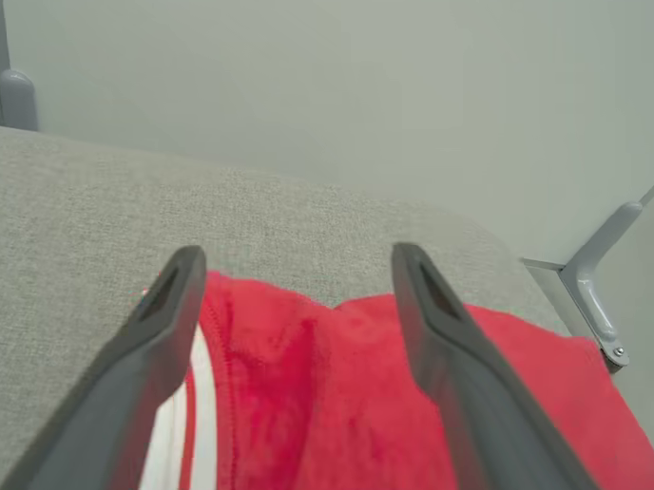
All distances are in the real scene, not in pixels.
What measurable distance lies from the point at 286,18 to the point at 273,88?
0.092 meters

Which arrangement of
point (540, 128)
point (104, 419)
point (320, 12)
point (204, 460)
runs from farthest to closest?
1. point (540, 128)
2. point (320, 12)
3. point (204, 460)
4. point (104, 419)

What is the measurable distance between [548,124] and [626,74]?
10.7 centimetres

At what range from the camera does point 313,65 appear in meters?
0.585

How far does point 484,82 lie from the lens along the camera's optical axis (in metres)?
0.618

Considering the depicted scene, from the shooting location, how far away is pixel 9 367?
172mm

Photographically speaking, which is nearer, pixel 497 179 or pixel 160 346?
pixel 160 346

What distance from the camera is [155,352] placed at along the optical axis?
0.078m

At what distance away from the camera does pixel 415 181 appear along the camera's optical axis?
28.66 inches

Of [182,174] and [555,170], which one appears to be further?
[555,170]

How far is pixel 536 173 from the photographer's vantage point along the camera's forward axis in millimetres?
728

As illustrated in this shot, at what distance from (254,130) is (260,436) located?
1.821 ft

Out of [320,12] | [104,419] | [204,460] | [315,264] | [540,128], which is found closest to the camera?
[104,419]

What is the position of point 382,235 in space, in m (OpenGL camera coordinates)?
(0.037, 0.007, -0.318)

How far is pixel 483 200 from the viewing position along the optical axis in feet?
2.495

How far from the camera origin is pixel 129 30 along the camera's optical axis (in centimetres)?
53.1

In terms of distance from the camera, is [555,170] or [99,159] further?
[555,170]

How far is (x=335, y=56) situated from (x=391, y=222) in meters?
0.332

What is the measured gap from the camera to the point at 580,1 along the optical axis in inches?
21.79

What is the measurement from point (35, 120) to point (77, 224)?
1.554ft

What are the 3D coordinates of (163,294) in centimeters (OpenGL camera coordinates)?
(-3.2, -1.0, -9.0)

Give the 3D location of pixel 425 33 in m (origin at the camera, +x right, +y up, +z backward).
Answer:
(0.120, 0.259, -0.568)

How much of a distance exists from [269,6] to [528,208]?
1.682 feet
